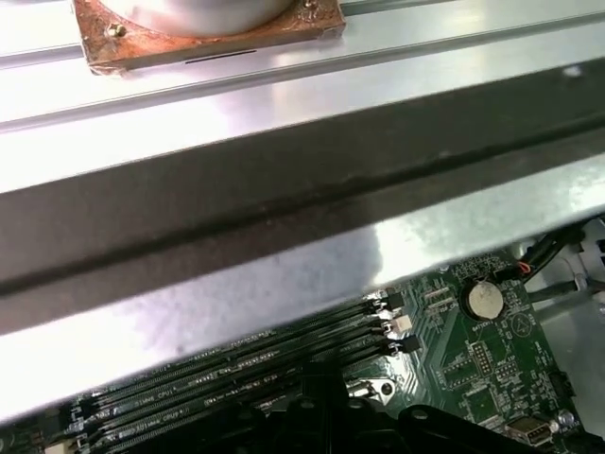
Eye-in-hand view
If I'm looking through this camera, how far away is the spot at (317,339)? From where the picture was taken, the spot at (317,339) is about 0.180m away.
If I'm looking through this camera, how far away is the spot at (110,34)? From where the picture was taken, the spot at (110,34) is about 0.210m away.
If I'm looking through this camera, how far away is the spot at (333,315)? From where the picture was taken, the spot at (333,315) is about 0.183m away.
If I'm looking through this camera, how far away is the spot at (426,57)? From where the picture was taken, the spot at (426,57) is about 0.252m away.
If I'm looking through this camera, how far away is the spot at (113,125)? From where the picture was taken, the spot at (113,125) is about 0.206m away.
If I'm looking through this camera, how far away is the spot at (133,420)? From where the picture was taken, the spot at (133,420) is about 0.159m away.
